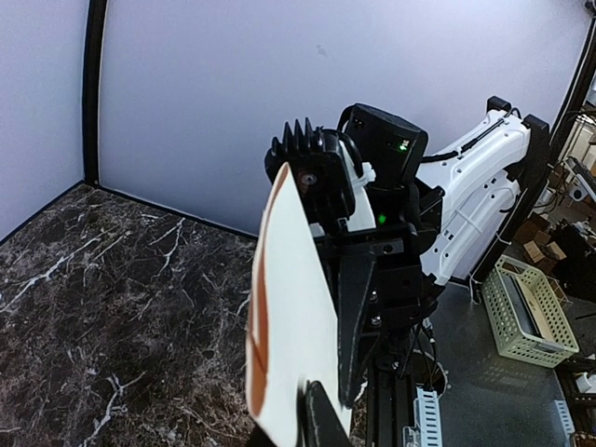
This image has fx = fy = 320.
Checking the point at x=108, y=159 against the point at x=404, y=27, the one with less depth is the point at x=404, y=27.
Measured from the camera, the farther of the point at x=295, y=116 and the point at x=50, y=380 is the point at x=295, y=116.
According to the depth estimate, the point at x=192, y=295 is 50.2 cm from the camera.
